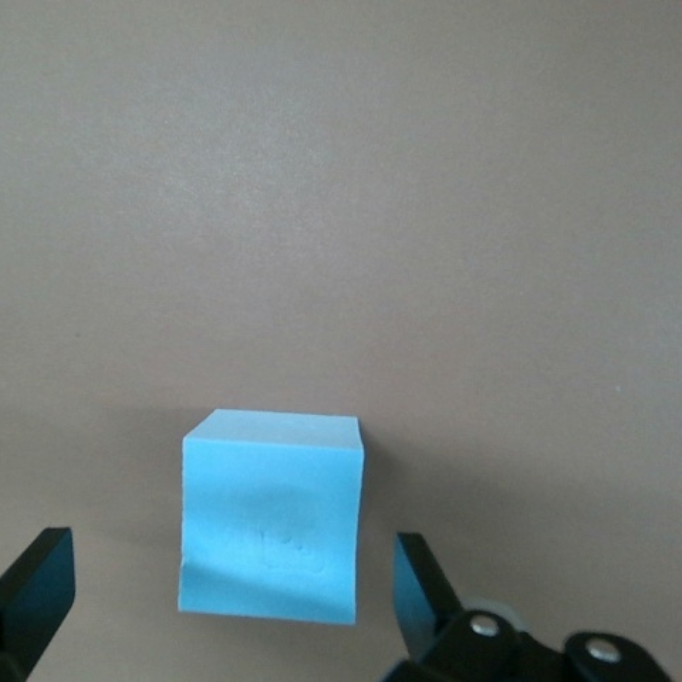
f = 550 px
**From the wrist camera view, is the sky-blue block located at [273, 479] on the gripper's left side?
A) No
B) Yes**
A

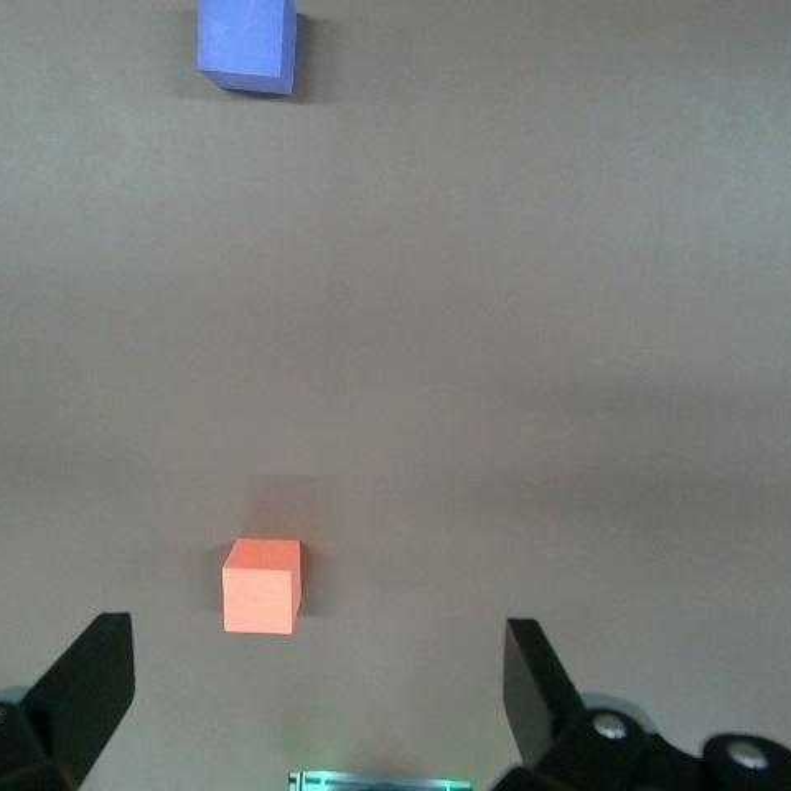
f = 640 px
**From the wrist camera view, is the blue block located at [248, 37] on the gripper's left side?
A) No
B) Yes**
B

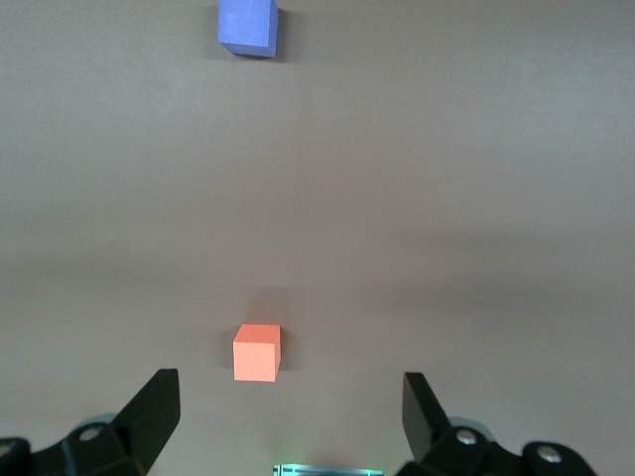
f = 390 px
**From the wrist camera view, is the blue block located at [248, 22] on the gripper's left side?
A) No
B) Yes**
B

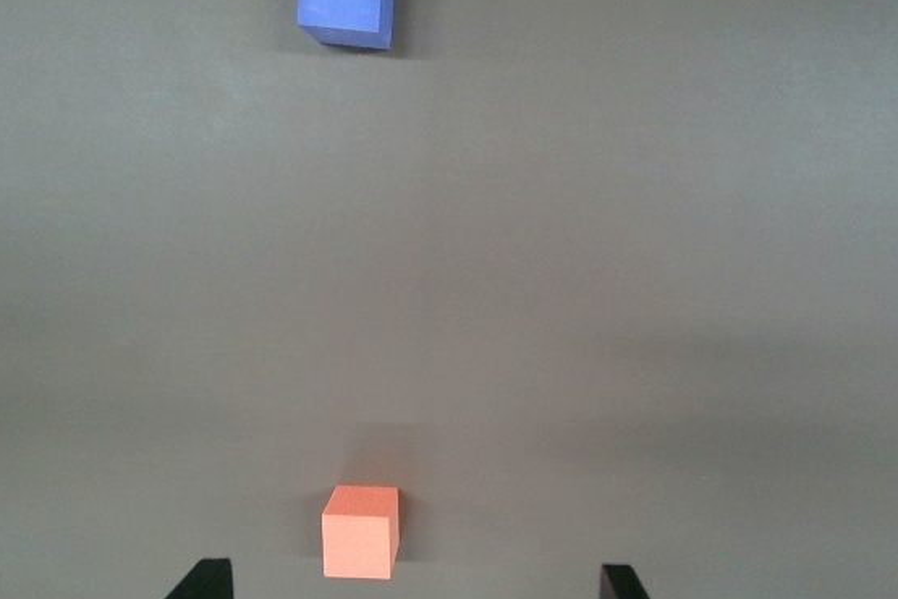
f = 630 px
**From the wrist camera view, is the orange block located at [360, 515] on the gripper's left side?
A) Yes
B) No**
A

